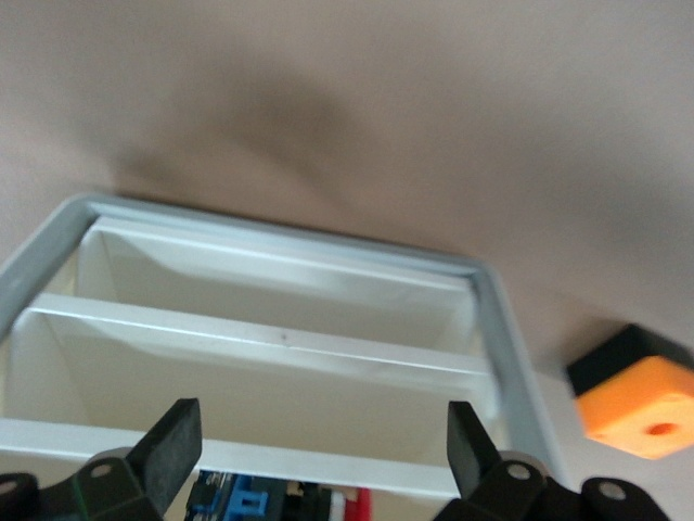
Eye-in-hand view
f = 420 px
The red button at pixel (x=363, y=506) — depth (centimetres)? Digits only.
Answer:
18.2
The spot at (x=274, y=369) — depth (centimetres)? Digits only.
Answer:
23.8
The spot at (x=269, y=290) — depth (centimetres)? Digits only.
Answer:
29.6
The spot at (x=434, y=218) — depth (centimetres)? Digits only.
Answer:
27.9
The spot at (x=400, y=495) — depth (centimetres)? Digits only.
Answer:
18.6
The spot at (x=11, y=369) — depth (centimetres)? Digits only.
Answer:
20.5
